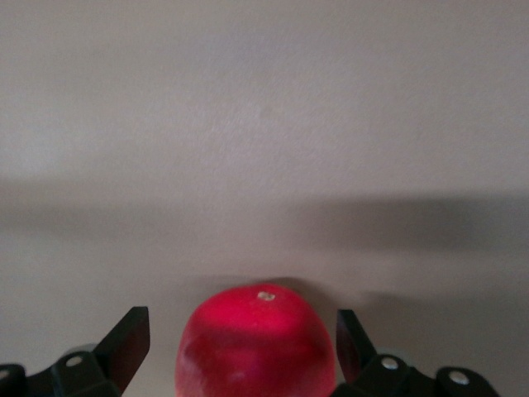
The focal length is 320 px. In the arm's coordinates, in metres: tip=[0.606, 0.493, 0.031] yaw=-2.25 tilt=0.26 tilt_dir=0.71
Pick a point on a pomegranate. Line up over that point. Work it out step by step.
Pomegranate: pixel (255, 341)
Where the gripper would land: (245, 316)
Gap right in the image ≈ 0.011 m
Gap up in the image ≈ -0.001 m
Image right, in the arm's axes = (cos(yaw), sin(yaw)) = (cos(-2.25), sin(-2.25)) = (-0.628, -0.778)
Image up, in the arm's axes = (-sin(yaw), cos(yaw)) = (0.778, -0.628)
Move = gap right * image right + gap up * image up = 0.011 * (-0.628, -0.778) + (-0.001) * (0.778, -0.628) = (-0.008, -0.008) m
New position = tip + move = (0.606, 0.493) + (-0.008, -0.008) = (0.598, 0.485) m
Distance to move = sqrt((-0.008)^2 + (-0.008)^2) = 0.011 m
Lined up before moving (within 0.02 m)? 0.011 < 0.02, so yes
